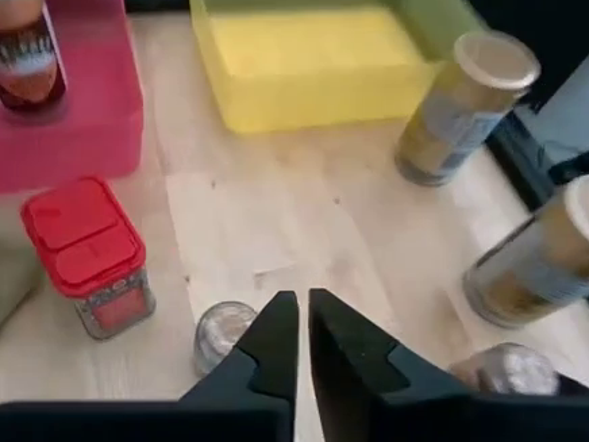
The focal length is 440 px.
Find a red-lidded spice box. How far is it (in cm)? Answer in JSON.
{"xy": [87, 242], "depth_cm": 22.3}
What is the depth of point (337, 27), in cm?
48.3
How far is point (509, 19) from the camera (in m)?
1.409
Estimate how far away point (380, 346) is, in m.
0.075
